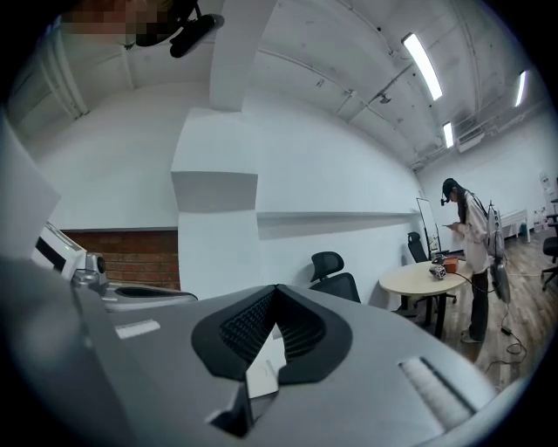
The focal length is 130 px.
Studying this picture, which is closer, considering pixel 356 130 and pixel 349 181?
pixel 349 181

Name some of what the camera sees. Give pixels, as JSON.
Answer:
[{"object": "person", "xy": [464, 230]}, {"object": "round table", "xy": [423, 280]}]

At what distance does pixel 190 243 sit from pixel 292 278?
0.700 metres

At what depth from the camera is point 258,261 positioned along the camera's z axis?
67.1 cm

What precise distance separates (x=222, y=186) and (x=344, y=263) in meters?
1.160

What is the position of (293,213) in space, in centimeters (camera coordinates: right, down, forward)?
(10.9, -5.9, 89.5)

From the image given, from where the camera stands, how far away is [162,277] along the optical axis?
61.8 cm

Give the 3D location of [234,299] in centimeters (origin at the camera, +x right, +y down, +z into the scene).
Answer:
(-2.8, 5.1, 7.7)

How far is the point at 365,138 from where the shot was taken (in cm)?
181.6

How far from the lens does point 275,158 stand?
93.8 cm

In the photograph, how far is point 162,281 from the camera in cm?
61.1

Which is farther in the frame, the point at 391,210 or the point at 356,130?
the point at 356,130

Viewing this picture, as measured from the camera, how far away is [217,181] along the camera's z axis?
574 mm

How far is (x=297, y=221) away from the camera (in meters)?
1.038

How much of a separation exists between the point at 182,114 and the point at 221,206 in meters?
0.961

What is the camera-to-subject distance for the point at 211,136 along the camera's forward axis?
1.917 ft

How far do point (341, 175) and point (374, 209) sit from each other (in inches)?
21.61

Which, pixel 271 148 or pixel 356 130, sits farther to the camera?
pixel 356 130
